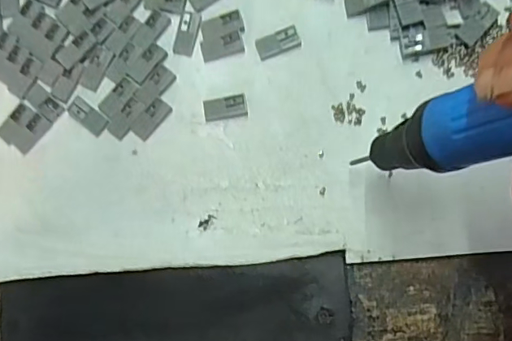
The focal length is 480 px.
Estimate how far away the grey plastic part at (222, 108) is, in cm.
30.9
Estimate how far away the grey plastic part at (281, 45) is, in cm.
31.0
